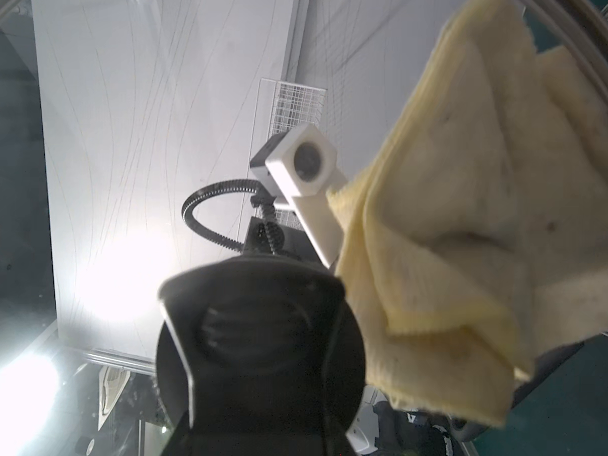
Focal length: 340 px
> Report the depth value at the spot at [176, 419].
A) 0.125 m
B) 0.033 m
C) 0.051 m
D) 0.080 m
D)
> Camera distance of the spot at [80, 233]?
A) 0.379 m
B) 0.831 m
B)
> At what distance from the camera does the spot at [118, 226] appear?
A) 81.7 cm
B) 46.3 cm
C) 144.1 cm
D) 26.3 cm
A)
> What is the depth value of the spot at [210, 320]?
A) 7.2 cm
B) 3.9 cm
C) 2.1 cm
A)
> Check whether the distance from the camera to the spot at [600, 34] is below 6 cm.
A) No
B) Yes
A)
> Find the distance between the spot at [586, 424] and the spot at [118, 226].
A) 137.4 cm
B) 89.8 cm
B)
